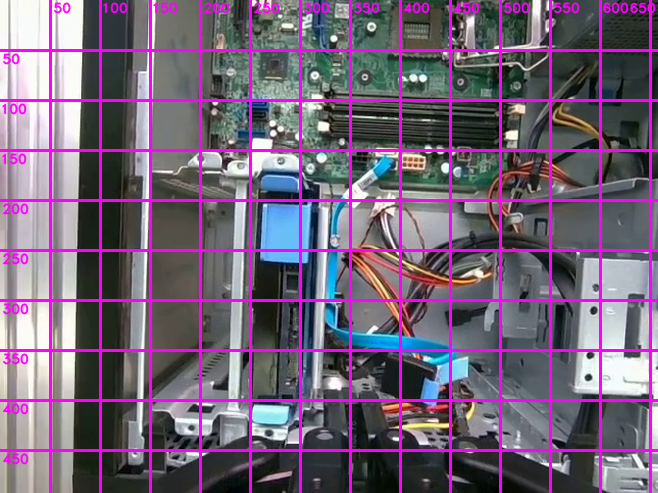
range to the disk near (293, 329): 8 in.
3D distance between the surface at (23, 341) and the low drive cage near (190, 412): 10 in.
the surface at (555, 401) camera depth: 10 in.
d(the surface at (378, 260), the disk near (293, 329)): 4 in.
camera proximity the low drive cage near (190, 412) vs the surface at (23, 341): The low drive cage near (190, 412).
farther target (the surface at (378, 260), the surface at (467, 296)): The surface at (467, 296).
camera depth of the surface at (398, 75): 13 in.
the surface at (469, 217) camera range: 13 in.
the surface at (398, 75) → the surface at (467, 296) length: 7 in.
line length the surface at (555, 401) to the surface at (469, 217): 6 in.
